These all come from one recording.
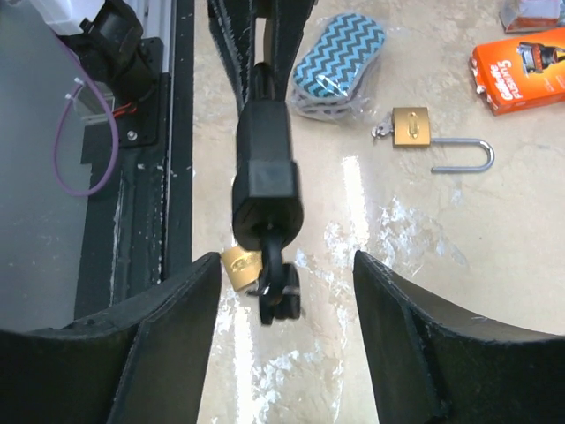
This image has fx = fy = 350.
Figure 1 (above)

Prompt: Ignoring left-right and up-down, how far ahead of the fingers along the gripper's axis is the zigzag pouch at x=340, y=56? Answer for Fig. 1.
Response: approx. 369 mm

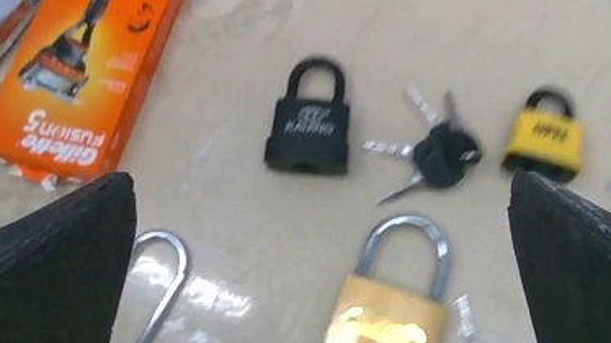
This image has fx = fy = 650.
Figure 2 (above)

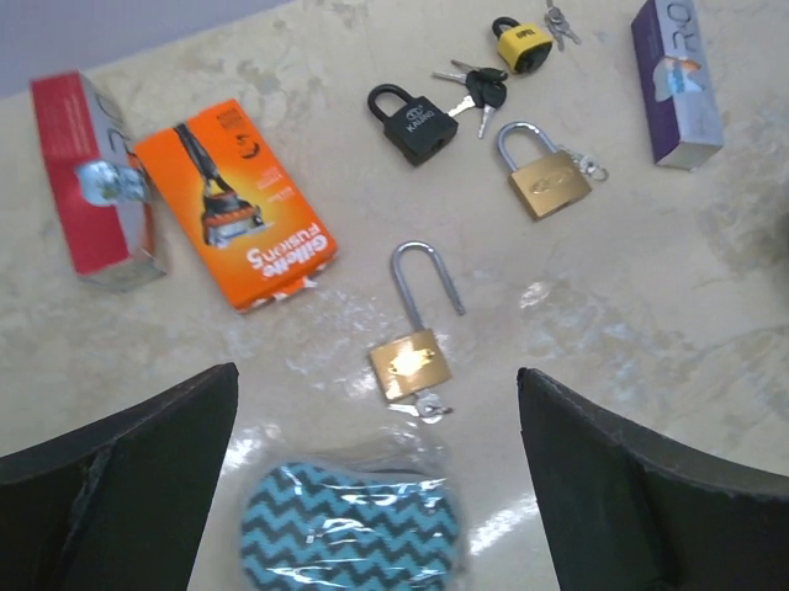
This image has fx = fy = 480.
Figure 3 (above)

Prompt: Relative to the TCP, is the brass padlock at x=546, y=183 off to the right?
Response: yes

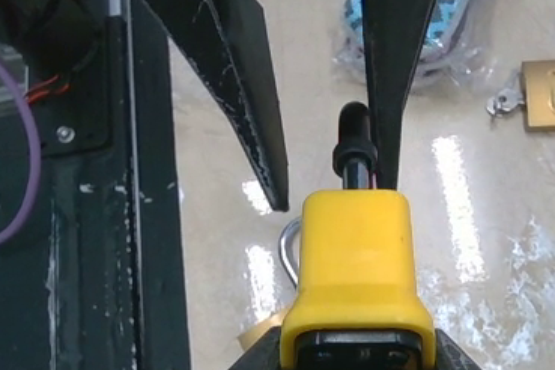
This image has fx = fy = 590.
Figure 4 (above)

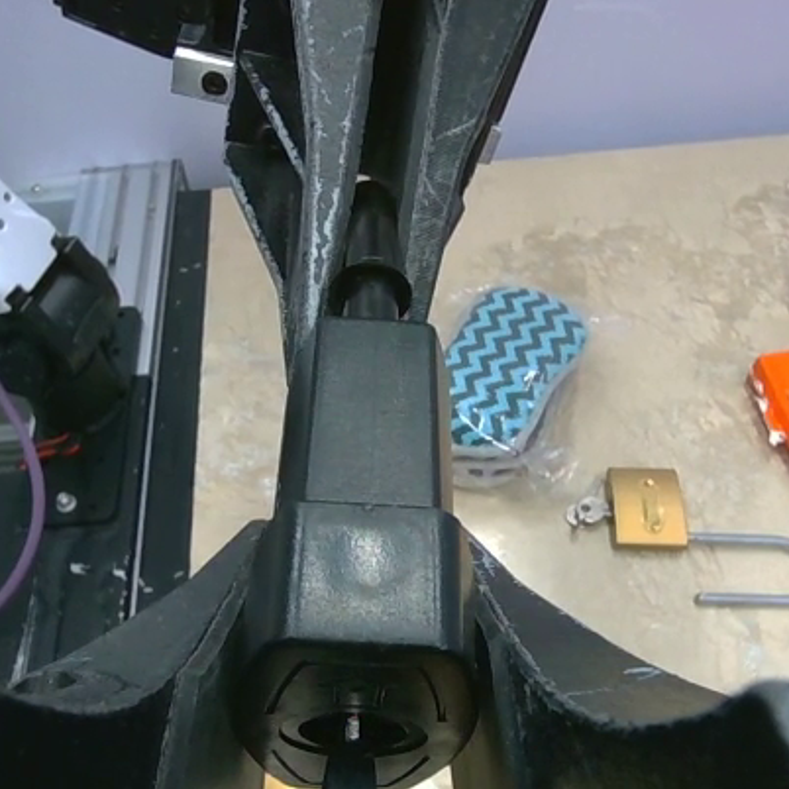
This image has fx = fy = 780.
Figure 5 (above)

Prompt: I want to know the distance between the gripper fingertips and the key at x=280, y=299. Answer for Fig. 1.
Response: approx. 20 mm

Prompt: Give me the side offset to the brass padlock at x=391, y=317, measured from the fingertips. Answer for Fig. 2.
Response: right 41 mm

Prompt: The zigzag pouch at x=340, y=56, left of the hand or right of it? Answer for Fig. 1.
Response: right

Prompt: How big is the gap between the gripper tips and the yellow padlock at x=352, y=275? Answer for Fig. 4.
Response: approx. 41 mm

